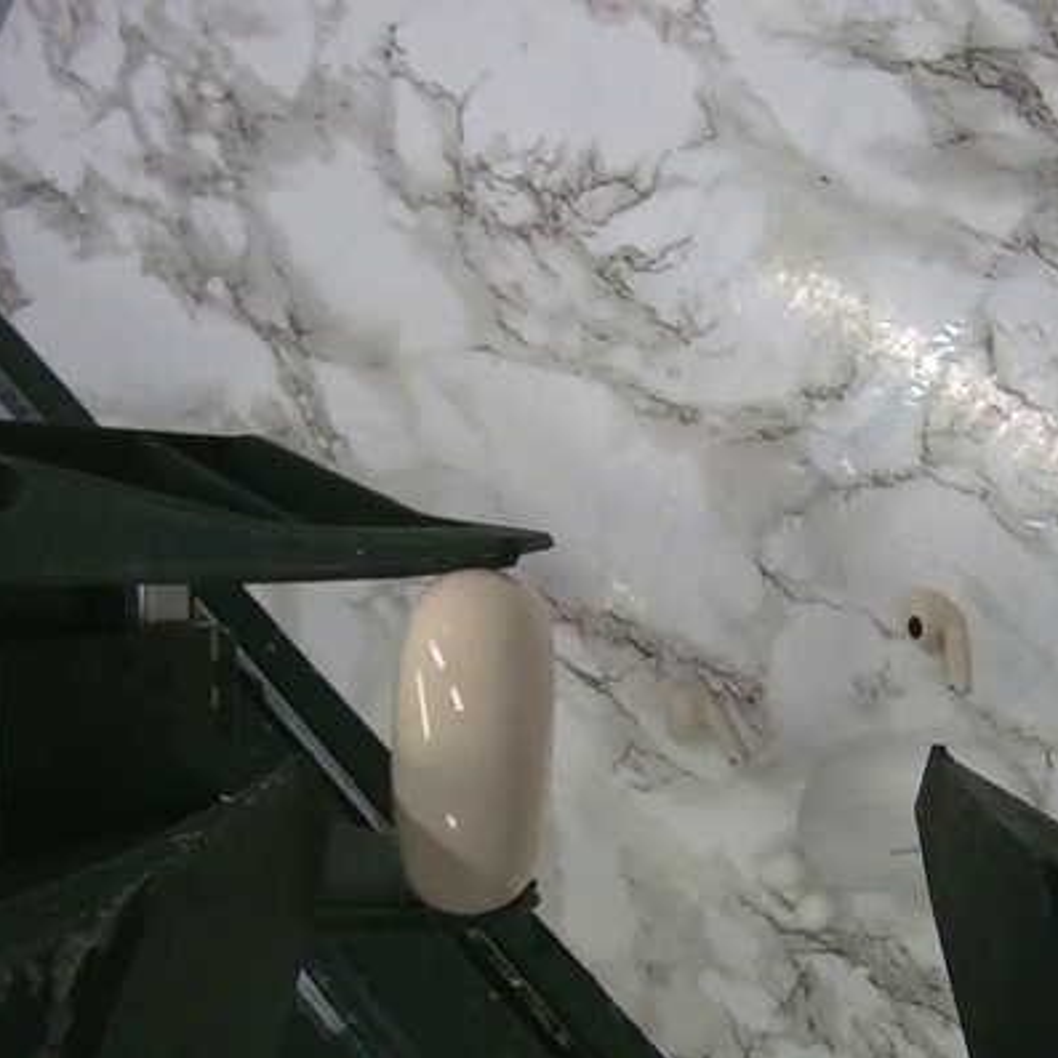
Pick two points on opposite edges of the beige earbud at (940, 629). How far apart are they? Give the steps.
Real size ≈ 2.8 cm
Endpoints: (911, 593), (969, 666)
Size in pixels = √((969 - 911)² + (666 - 593)²) = 93 px
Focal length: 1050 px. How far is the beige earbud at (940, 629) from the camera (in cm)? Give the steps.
Distance = focal length · real size / size in pixels = 1050 · 2.8 / 93 = 31.6 cm
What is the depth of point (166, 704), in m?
0.20
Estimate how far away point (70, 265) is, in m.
0.50
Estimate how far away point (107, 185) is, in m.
0.49
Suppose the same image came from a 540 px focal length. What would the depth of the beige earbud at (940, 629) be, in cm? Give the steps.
Distance = focal length · real size / size in pixels = 540 · 2.8 / 93 = 16.3 cm
